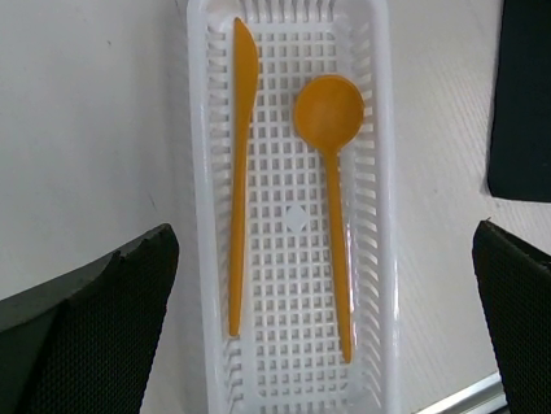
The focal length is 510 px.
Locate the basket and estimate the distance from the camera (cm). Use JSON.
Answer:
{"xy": [386, 247], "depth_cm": 28.0}

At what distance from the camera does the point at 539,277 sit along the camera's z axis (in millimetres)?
98

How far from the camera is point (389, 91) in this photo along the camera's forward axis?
26.6cm

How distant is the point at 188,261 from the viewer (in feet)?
1.037

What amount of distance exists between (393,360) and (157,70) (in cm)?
21.5

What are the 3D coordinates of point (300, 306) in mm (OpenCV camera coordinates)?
(16, 61, 316)

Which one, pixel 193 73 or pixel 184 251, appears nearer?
pixel 193 73

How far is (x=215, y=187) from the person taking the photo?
0.935 feet

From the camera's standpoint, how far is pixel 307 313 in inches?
12.49

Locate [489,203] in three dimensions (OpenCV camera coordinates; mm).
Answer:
(137, -2, 312)

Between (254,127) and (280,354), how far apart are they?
0.461 ft

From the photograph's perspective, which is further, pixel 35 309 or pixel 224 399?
pixel 224 399

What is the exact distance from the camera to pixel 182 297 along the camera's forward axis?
319 millimetres

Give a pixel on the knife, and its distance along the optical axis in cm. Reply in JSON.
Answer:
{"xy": [240, 181], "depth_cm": 30.3}

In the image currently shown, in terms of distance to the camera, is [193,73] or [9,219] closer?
[193,73]

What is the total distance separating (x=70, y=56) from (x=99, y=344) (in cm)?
24.2

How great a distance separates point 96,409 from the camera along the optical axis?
0.344 feet

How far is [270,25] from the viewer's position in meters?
0.298

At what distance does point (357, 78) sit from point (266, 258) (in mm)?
123
